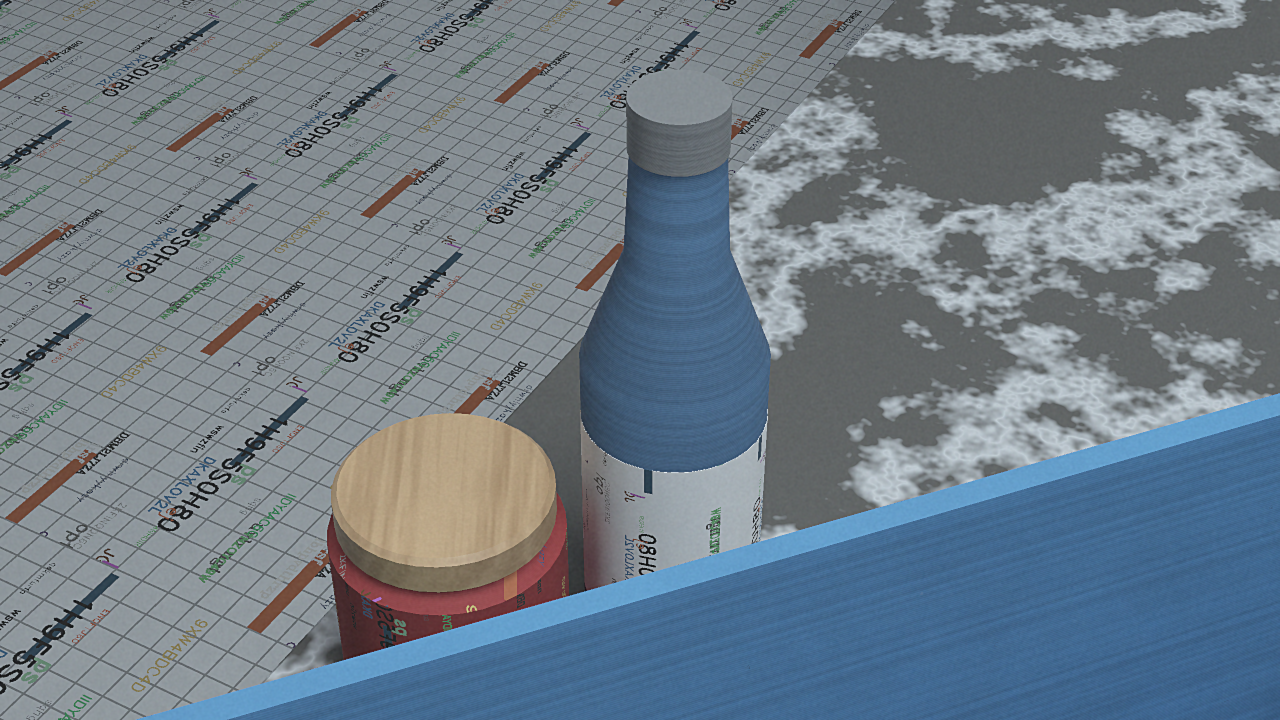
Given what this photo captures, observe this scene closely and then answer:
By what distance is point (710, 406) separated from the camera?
22.34 inches

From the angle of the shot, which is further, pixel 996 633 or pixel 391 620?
pixel 391 620

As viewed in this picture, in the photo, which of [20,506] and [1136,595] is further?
[20,506]

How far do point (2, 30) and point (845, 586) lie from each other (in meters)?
2.515

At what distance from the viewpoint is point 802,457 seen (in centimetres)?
75.8

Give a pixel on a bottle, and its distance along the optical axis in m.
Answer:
(673, 352), 0.560 m

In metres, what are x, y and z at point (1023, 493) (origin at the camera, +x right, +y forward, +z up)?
(0.086, 0.423, -0.030)

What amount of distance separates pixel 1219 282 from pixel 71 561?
52.30 inches

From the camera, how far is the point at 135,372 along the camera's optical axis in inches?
82.43

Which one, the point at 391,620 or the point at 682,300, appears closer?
the point at 682,300

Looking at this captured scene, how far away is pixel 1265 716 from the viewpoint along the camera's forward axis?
52.4 centimetres

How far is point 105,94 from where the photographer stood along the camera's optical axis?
8.374 feet

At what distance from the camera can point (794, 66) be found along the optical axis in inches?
102.88

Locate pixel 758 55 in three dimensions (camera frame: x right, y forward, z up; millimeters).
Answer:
(166, 2636, 426)

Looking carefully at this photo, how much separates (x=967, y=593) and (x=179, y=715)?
7.09 inches

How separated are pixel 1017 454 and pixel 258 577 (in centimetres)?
122.2

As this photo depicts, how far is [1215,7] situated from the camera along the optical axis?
1.048 meters

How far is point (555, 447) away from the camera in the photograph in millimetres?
763
